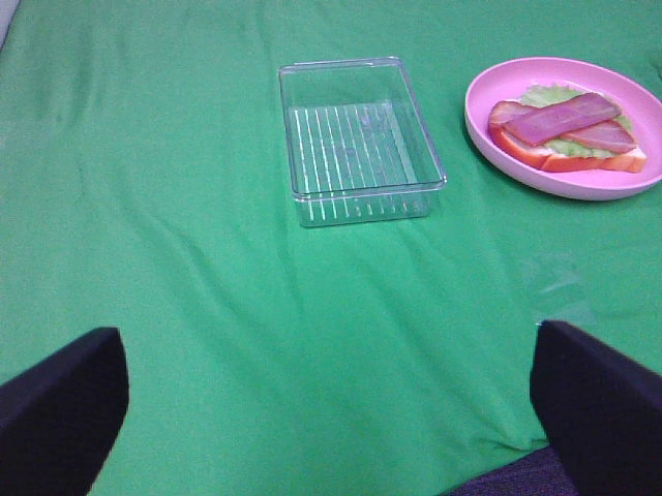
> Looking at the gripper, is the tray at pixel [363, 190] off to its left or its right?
right
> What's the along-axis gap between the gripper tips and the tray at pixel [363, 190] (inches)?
12.1 in
